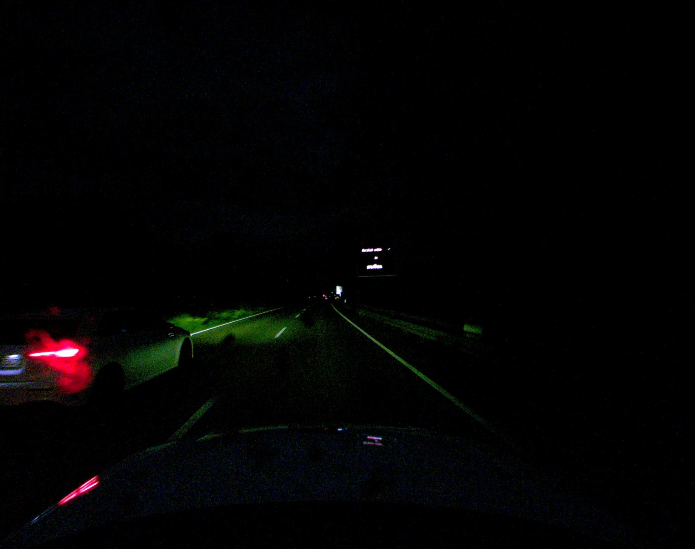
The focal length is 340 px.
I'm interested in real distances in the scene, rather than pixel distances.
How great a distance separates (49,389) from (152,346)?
224cm

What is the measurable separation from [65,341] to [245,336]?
363 inches

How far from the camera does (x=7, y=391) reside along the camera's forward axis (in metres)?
2.74

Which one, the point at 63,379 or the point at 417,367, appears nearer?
the point at 63,379

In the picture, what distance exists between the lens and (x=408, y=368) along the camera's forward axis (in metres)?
7.08

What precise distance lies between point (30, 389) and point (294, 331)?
11.6 metres

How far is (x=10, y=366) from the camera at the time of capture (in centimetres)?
282

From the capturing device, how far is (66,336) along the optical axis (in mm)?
3435

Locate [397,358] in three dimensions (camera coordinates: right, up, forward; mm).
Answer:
(1180, -1991, 8180)

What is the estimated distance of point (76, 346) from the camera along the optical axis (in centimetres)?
368

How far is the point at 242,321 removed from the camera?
20.2 m

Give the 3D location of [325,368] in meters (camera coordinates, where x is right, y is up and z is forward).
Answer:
(-0.47, -1.95, 7.04)

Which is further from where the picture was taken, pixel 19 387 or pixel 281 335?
pixel 281 335

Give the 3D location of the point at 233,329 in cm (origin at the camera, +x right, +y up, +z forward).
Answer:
(-529, -254, 1532)

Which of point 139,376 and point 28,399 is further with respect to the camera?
point 139,376

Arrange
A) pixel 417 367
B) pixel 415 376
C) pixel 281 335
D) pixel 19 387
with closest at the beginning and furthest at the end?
pixel 19 387 → pixel 415 376 → pixel 417 367 → pixel 281 335

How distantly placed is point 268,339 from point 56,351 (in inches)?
340

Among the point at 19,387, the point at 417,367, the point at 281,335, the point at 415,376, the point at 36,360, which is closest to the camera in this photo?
the point at 19,387

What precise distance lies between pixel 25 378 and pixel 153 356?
249 centimetres

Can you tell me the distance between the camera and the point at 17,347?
3.01 metres

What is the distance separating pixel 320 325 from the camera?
17.6 meters

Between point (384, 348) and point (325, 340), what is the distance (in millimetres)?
2564

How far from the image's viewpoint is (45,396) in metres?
3.12
